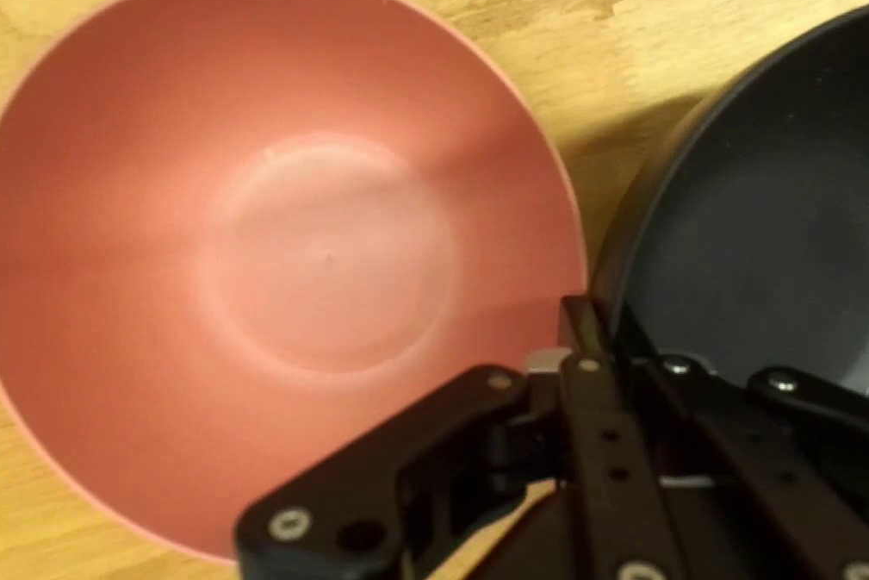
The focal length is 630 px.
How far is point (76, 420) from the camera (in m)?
0.20
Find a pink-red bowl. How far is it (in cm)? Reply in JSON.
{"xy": [276, 238], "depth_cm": 23.4}
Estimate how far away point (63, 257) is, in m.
0.21
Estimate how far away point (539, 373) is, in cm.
13.2
